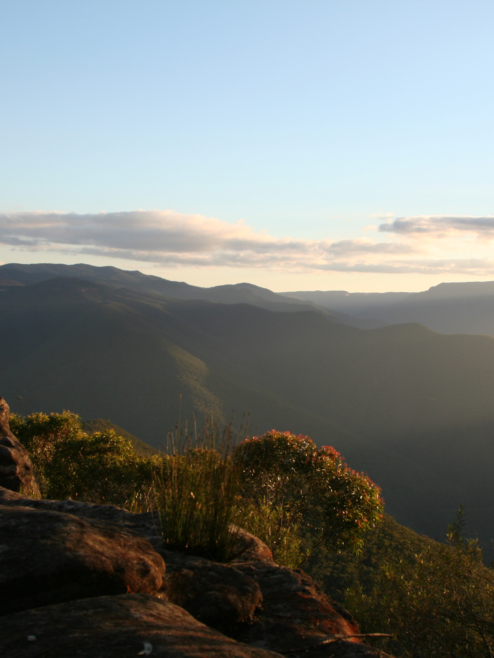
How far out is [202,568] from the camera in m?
3.38

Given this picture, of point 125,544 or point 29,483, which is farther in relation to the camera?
point 29,483

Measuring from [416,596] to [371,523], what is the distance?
7.90ft

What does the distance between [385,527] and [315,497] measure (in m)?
30.4

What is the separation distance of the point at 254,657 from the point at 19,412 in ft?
278

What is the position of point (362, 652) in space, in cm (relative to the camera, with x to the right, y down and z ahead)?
(68, 189, 264)

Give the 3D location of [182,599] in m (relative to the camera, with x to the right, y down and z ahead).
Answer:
(-0.44, 1.83, 3.05)

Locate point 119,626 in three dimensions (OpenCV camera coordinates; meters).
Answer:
(-0.65, 1.51, 2.29)

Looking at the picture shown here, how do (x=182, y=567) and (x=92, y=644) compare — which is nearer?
(x=92, y=644)

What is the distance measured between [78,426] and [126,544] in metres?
11.5

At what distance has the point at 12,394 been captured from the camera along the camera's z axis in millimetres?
9961

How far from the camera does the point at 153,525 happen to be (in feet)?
13.8

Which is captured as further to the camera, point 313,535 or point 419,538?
point 419,538

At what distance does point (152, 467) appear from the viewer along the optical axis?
11.0 m

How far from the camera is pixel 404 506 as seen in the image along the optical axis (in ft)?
223

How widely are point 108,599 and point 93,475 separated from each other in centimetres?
987

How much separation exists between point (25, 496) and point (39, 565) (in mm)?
2494

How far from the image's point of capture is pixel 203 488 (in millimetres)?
3844

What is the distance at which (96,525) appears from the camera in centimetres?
330

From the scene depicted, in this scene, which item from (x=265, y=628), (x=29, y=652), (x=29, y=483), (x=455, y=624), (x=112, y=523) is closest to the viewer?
(x=29, y=652)

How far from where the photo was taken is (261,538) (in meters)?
7.02

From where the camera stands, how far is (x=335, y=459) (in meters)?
9.45

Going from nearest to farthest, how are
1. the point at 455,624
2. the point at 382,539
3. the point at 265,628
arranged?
the point at 265,628 → the point at 455,624 → the point at 382,539
